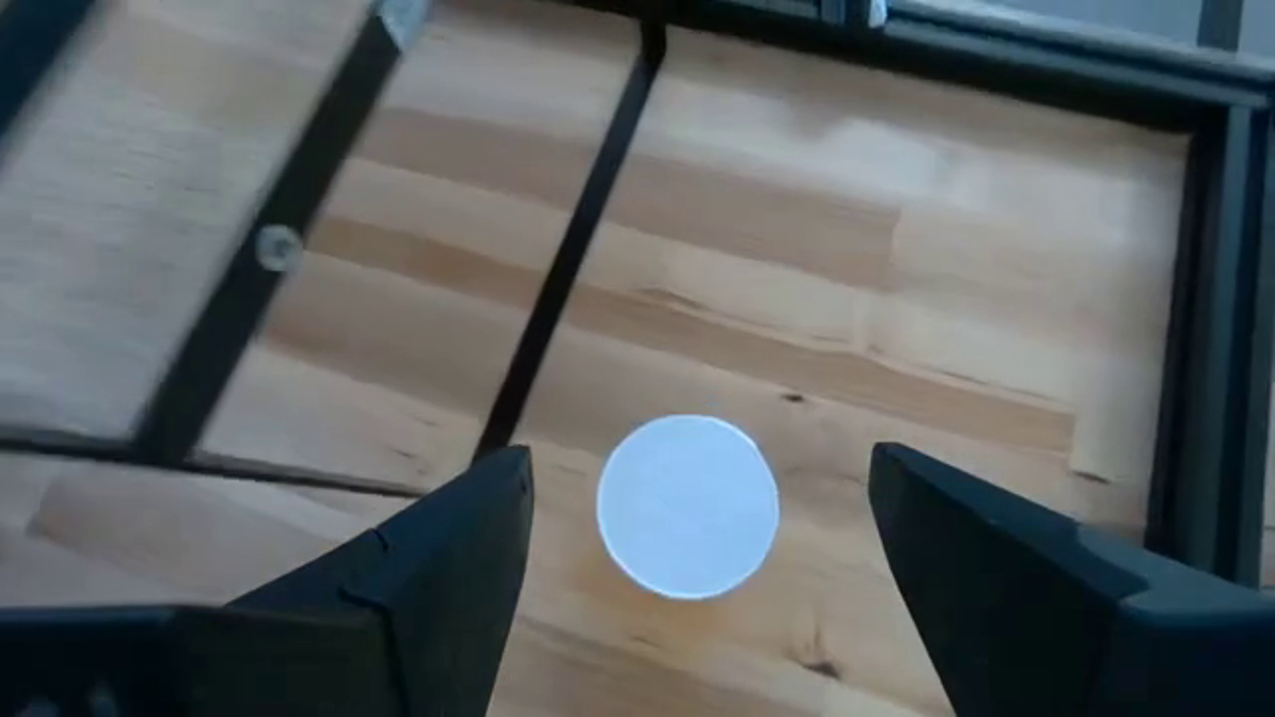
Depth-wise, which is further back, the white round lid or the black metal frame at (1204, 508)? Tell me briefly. Looks like the black metal frame.
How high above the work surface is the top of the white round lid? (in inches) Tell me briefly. Its top is 2.8in up.
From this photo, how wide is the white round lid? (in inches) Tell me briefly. I'd put it at 1.7in.
